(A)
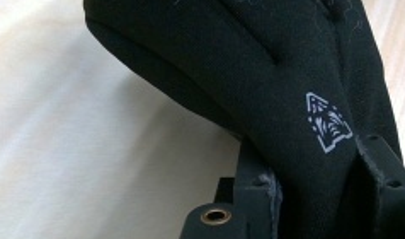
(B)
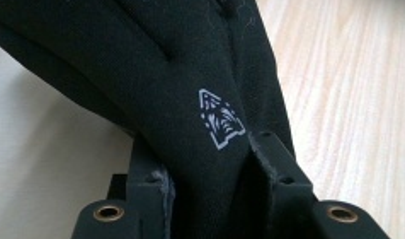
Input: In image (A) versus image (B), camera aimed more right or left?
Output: Left.
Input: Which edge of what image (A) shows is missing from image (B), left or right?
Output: Left.
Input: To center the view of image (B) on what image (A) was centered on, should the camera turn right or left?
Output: Left.
